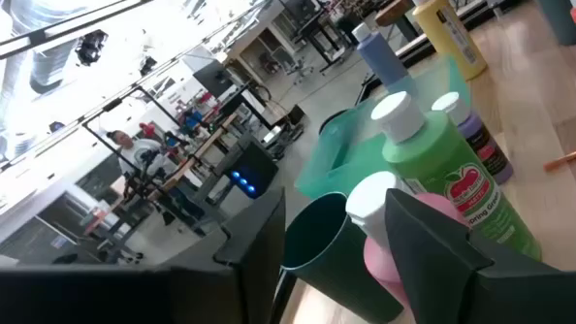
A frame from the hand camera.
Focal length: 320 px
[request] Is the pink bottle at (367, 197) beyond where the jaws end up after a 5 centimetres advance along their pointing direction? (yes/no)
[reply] No
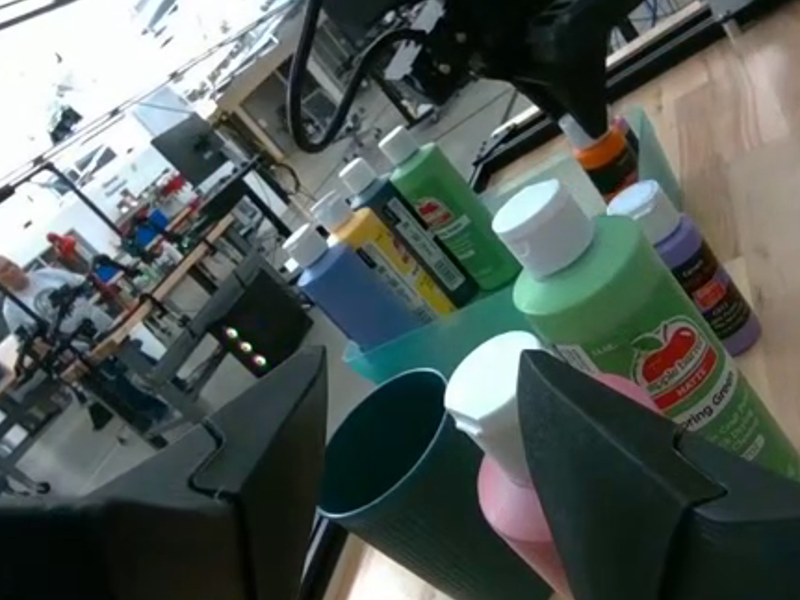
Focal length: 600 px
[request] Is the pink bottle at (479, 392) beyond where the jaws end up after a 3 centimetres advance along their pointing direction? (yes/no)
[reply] No
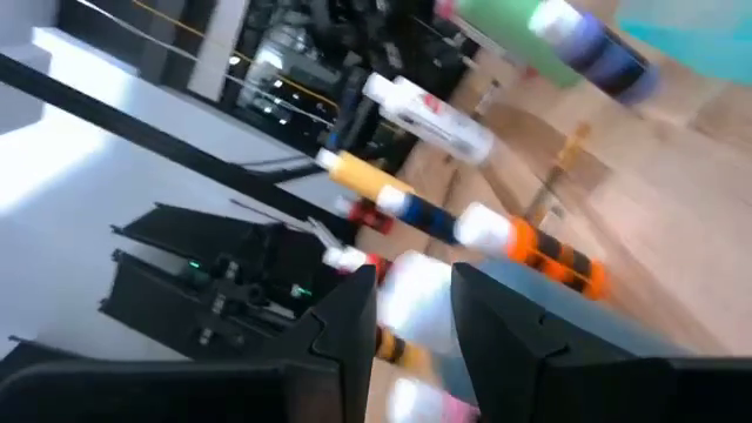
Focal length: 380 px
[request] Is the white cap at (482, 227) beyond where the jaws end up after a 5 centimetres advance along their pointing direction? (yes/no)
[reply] Yes
